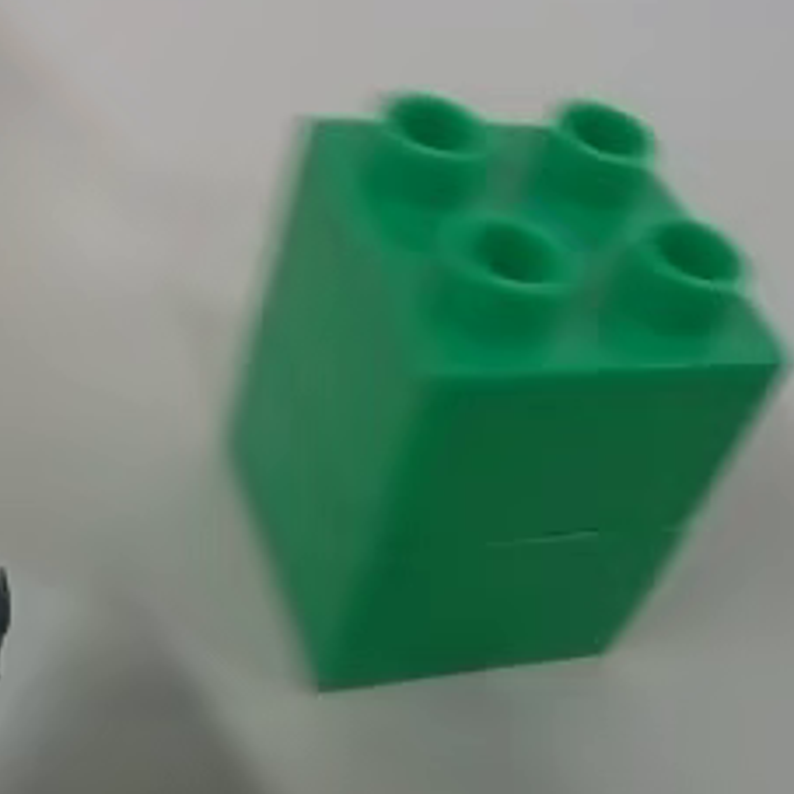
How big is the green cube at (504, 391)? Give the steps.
Real span ≈ 5.2 cm
Edge pixels: (467, 111), (541, 662)
Span in the image = √((541 - 467)² + (662 - 111)²) = 556 px
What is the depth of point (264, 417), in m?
0.135
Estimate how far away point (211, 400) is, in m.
0.146
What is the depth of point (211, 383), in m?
0.147
